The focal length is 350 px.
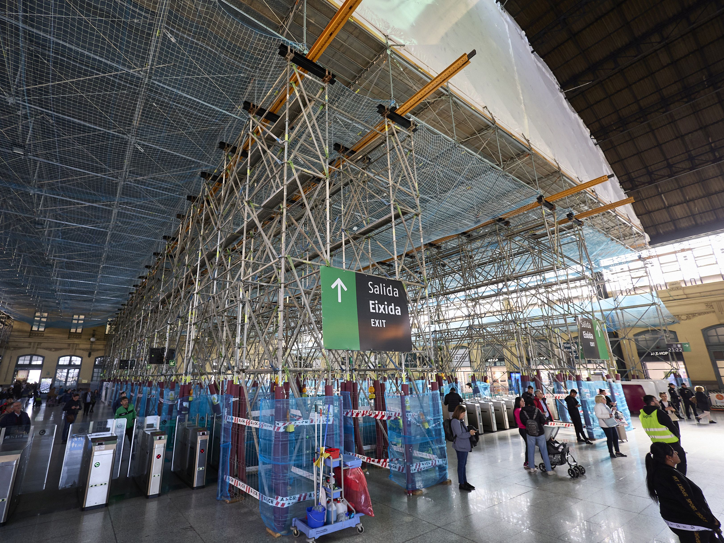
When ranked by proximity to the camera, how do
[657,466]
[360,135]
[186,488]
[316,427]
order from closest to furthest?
[657,466], [316,427], [186,488], [360,135]

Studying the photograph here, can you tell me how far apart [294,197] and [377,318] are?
5450 mm

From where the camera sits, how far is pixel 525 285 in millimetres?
21510

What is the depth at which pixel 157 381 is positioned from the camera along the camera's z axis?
553 inches

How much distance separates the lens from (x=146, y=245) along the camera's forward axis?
52.8 ft

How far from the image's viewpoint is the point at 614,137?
19631 millimetres

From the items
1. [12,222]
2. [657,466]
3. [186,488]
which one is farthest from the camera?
[12,222]

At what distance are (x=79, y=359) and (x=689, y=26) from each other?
169 feet

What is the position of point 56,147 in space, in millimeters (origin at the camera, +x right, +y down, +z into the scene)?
(-8466, -3426, 9003)

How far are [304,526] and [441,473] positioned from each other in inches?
132

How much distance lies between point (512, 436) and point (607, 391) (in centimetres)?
450

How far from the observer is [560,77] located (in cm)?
1818

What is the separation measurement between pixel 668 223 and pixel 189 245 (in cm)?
2686

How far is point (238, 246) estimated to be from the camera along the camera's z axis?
430 inches

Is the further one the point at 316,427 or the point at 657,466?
the point at 316,427

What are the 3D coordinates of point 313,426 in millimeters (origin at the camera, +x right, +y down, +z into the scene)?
(-730, 2241, 5048)

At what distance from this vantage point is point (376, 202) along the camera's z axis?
13.3 m

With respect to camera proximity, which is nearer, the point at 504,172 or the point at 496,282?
the point at 504,172

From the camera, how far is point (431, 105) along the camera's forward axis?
996 cm

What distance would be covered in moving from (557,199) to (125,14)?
14215 mm

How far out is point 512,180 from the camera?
42.5 ft

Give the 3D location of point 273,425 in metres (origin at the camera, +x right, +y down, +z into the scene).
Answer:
(-1.22, 2.10, 4.70)

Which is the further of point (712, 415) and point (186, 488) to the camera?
point (712, 415)
